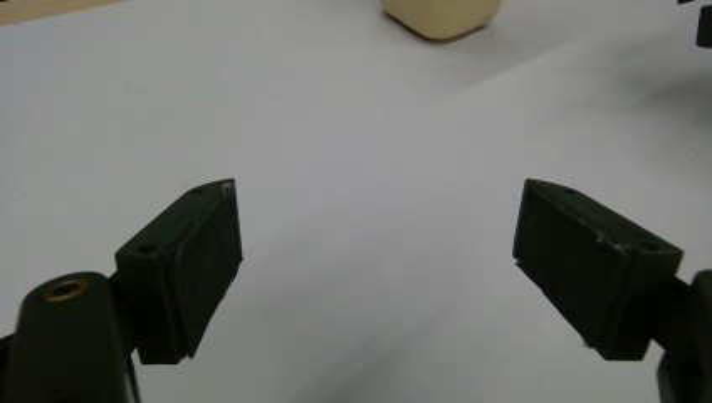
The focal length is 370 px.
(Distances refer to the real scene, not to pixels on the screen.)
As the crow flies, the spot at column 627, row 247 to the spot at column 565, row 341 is ten centimetres.
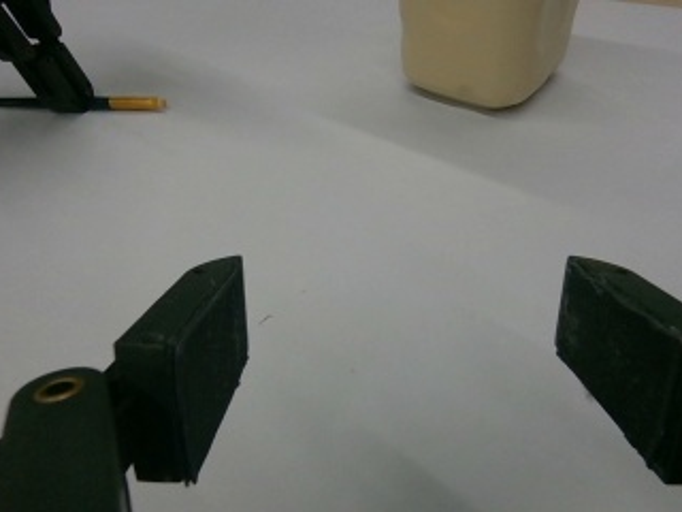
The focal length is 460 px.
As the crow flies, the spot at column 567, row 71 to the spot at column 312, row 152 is eighteen centimetres.
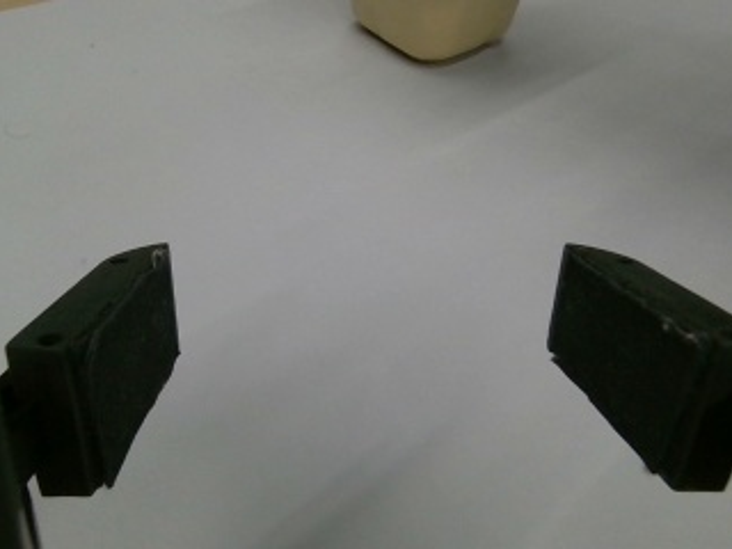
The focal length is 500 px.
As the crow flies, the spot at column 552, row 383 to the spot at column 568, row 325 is nine centimetres.
